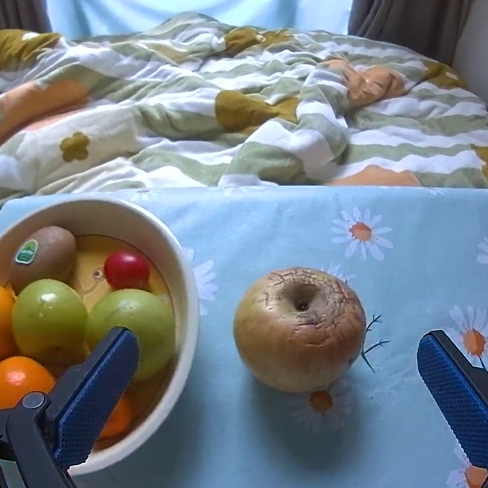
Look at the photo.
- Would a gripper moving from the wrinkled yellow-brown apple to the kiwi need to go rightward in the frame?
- no
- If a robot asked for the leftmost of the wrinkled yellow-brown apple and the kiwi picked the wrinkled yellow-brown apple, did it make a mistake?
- yes
